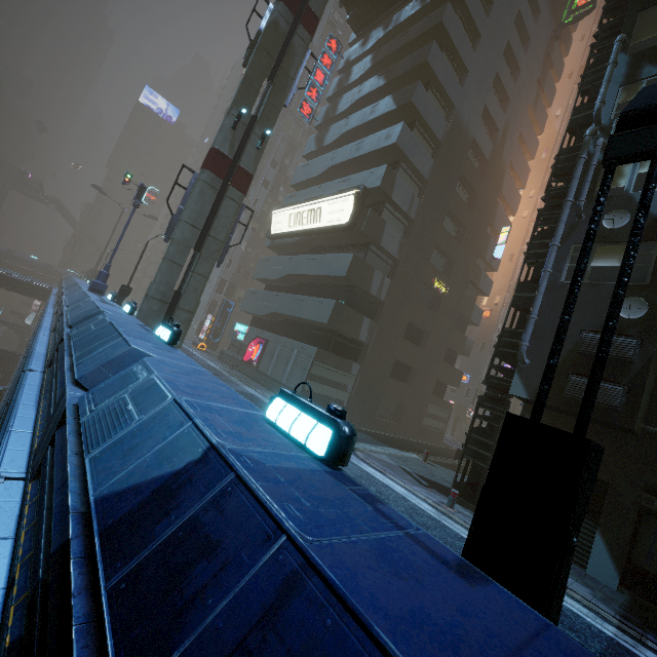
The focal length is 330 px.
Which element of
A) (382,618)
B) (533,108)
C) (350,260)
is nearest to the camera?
(382,618)

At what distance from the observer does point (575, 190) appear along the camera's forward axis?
419 inches

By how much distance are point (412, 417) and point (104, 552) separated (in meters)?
25.7

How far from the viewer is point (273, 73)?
51.2ft

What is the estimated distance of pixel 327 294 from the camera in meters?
22.2

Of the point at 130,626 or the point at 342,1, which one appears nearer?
the point at 130,626

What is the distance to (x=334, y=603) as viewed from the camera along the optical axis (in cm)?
138

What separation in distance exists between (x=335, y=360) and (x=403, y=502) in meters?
11.1

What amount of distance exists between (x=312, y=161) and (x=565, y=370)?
25.0 metres

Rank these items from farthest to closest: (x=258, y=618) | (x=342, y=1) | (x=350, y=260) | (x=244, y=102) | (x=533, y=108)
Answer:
(x=533, y=108) → (x=342, y=1) → (x=350, y=260) → (x=244, y=102) → (x=258, y=618)

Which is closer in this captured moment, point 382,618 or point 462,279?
point 382,618

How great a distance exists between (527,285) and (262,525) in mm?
13776

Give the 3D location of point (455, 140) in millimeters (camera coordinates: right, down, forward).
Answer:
(9214, -13691, 23875)

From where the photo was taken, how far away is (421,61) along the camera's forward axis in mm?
21234

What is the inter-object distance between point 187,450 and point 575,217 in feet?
43.6

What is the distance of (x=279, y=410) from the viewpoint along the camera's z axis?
146 inches

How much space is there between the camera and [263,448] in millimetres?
2863

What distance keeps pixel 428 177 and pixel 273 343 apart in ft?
51.2

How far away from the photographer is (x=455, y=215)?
2536 centimetres

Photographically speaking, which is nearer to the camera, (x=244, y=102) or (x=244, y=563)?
(x=244, y=563)

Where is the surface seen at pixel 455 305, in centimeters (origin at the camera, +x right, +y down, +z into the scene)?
(1051, -191, 2723)

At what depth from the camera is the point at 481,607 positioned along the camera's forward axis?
1.68 meters

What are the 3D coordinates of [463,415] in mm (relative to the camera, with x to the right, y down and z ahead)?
(17092, 10983, 41594)
